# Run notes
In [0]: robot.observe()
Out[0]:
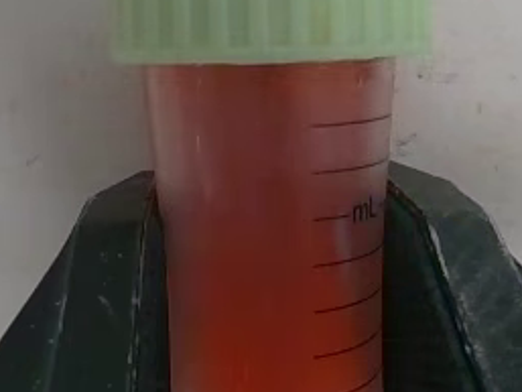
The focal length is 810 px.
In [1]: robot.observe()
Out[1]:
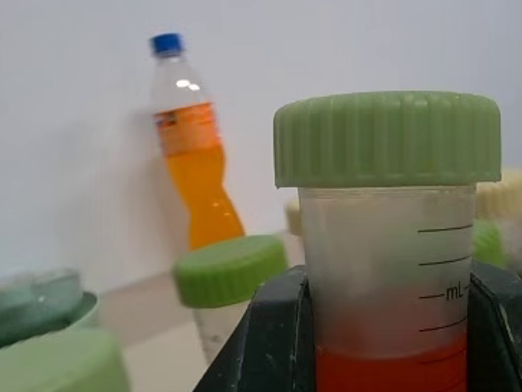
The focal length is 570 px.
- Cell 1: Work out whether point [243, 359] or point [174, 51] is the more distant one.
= point [174, 51]
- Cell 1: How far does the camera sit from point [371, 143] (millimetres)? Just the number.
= 72
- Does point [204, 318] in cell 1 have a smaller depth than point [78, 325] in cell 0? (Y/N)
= N
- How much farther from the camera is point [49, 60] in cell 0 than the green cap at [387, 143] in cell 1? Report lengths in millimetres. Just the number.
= 25
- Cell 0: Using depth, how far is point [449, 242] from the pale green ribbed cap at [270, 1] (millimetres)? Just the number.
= 28
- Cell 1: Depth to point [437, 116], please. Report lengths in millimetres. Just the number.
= 71
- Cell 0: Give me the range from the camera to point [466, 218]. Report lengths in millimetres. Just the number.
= 79
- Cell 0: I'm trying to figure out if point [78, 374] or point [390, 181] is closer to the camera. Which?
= point [78, 374]
